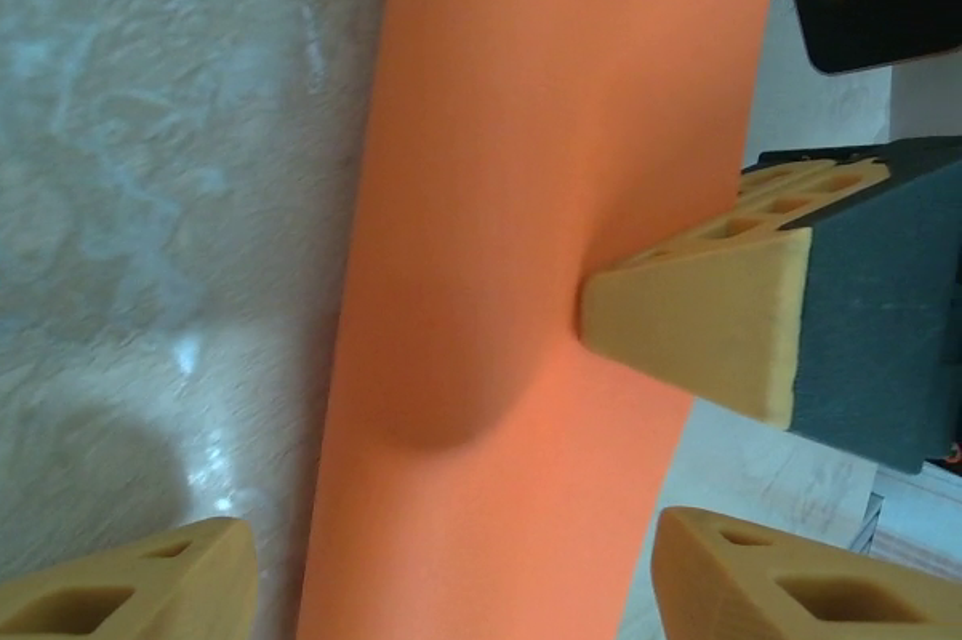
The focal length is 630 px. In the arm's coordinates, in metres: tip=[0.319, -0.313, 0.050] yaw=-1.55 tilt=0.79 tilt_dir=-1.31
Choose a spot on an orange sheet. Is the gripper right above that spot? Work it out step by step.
Orange sheet: at (565, 79)
Spot straight below the gripper: (380, 494)
Gap right in the image ≈ 0.029 m
Gap up in the image ≈ 0.066 m
Image right, in the arm's axes = (cos(yaw), sin(yaw)) = (cos(-1.55), sin(-1.55)) = (0.021, -1.000)
Image up, in the arm's axes = (-sin(yaw), cos(yaw)) = (1.000, 0.021)
Move = gap right × image right + gap up × image up = 0.029 × (0.021, -1.000) + 0.066 × (1.000, 0.021) = (0.067, -0.028) m
New position = tip + move = (0.319, -0.313) + (0.067, -0.028) = (0.386, -0.341) m
Length of the move = √(0.067² + (-0.028)²) = 0.073 m
Lined up (within 0.02 m)? 0.073 ≥ 0.02, so no
